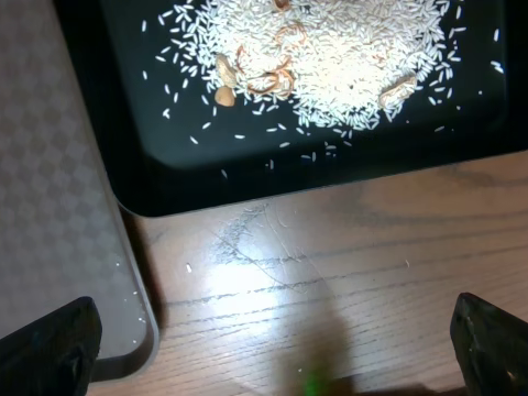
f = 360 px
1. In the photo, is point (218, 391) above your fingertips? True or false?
False.
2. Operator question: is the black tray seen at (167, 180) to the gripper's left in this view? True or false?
True
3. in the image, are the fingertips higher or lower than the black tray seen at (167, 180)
In the image, the fingertips appear lower than the black tray seen at (167, 180).
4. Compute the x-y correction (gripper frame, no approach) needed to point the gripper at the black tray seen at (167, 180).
Go 0.074 m to the left and 0.026 m down.
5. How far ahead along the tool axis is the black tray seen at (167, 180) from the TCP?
I'd say 0.168 m.
